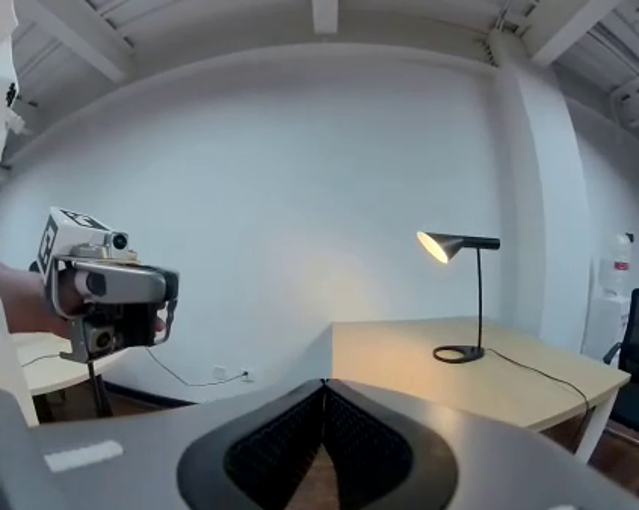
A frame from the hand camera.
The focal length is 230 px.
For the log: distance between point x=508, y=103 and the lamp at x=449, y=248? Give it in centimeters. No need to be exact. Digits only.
140
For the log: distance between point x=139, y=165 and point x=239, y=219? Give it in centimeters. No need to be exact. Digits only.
96
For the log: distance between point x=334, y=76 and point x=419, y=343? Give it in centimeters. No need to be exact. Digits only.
164
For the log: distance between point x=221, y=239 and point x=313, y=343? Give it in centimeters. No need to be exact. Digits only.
83
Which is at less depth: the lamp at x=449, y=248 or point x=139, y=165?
lamp at x=449, y=248
